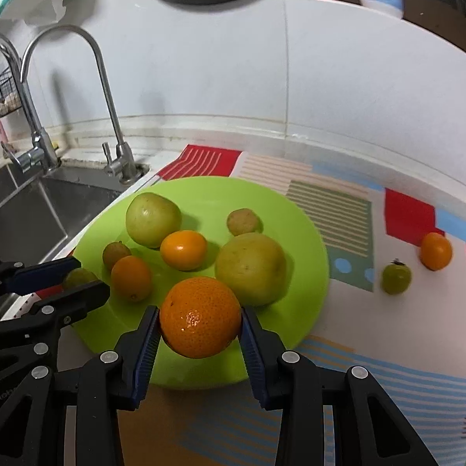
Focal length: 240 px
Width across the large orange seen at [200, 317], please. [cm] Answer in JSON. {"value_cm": 3.7}
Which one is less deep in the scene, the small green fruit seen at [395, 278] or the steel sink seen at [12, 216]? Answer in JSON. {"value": "small green fruit"}
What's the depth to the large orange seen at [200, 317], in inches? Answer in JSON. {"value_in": 3.8}
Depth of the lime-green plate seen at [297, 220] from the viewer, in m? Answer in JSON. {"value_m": 0.206}
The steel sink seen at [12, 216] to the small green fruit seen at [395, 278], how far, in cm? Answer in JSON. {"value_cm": 58.8}
